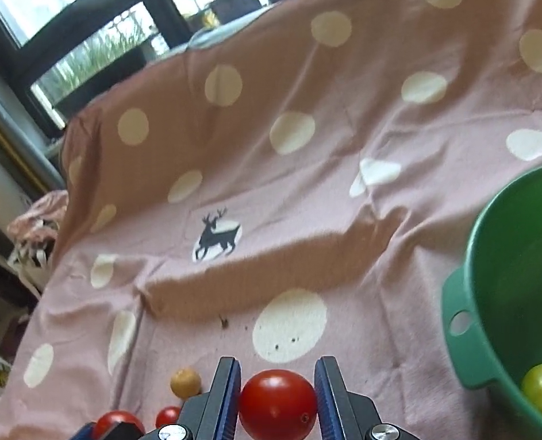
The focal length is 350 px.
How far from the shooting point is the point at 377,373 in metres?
0.222

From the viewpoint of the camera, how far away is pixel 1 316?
1.546m

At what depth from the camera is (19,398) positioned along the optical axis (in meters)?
0.362

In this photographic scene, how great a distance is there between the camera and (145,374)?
304 millimetres

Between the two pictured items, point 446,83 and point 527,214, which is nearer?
point 527,214

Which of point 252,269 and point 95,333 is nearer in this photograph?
point 252,269

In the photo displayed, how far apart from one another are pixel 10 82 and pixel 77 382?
4.357 ft

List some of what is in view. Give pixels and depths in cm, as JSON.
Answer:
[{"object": "green bowl", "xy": [480, 249], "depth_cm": 18.2}]

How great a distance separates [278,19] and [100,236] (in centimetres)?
48.9

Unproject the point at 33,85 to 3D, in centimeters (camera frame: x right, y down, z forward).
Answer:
(-95.8, -59.4, 114.3)

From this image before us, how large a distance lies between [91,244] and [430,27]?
2.191ft

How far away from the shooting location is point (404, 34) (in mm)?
473

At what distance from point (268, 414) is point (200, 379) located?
213 mm

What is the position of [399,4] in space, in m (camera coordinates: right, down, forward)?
(0.203, -0.363, 0.477)

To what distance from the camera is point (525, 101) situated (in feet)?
1.214

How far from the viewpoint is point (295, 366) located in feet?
0.846

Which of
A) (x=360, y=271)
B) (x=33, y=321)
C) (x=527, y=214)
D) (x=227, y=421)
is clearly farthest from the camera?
(x=33, y=321)

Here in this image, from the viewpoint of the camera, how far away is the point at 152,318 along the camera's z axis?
1.154 ft
